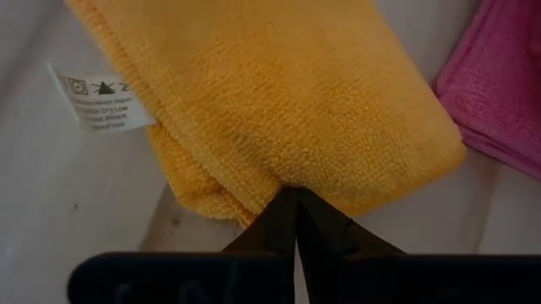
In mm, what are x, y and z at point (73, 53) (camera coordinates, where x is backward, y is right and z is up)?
(-109, -80, 41)

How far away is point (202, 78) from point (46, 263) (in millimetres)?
87

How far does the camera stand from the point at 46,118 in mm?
105

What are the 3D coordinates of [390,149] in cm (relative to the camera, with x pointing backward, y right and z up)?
(-9.5, 4.1, 0.2)

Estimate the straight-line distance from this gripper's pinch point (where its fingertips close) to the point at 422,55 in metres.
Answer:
0.09

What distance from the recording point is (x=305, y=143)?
0.09m

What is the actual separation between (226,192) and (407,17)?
0.388ft

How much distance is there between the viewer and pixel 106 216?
10.2 centimetres

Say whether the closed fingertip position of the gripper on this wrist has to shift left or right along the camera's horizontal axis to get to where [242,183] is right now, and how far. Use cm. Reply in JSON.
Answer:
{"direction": "left", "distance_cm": 2.1}

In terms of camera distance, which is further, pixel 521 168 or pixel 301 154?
pixel 521 168

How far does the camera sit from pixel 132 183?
0.10 metres

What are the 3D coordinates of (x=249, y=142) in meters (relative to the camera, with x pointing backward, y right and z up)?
(-0.092, -0.008, 0.004)

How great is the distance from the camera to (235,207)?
10.0 centimetres

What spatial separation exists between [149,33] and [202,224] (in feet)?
0.23

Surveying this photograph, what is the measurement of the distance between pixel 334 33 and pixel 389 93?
29mm

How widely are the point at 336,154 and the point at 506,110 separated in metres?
0.08

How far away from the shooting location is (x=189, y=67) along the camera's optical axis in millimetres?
92

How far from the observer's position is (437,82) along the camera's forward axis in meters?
0.12

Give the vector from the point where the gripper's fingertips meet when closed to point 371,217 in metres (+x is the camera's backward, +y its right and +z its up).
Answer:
(-0.006, 0.032, -0.008)

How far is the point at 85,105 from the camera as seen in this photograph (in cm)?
10.0

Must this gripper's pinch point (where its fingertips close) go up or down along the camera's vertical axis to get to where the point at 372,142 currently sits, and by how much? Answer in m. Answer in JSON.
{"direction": "up", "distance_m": 0.023}

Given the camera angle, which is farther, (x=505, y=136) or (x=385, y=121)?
(x=505, y=136)

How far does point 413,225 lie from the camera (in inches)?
4.58

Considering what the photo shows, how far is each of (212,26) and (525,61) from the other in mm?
132
